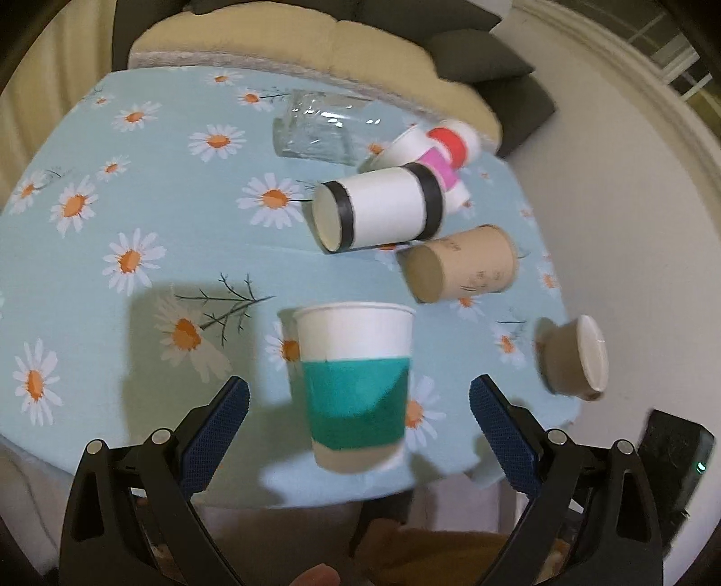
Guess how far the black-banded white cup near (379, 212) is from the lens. 191 mm
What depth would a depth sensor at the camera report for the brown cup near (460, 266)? 207 mm
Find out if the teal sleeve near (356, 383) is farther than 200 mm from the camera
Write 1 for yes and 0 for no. 0
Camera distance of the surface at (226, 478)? 134 mm
